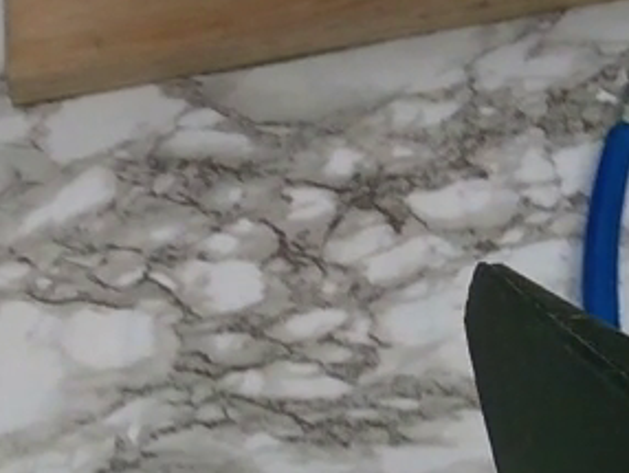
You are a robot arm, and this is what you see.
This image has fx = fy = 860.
Q: Tell me the distance from the camera to pixel (333, 183).
A: 32.7 centimetres
Q: Range to pixel (570, 203)?
A: 32.2 centimetres
Q: Guess how far pixel (425, 221) is from the lens.
A: 31.6 centimetres
Q: From the camera, how far is pixel (119, 170)?
A: 32.9 centimetres
Q: For the log: distance between pixel (570, 203) and pixel (333, 183)?
A: 8.7 centimetres
